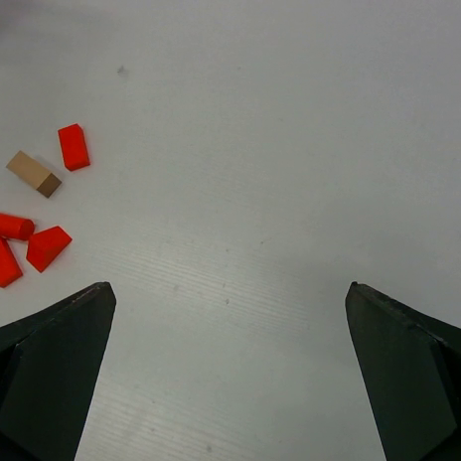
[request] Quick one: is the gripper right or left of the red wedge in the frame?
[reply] right
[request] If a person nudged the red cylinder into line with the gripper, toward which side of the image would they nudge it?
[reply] right
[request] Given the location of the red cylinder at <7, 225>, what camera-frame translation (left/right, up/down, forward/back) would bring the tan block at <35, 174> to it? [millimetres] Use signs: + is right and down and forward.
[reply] (-23, 54, -12)
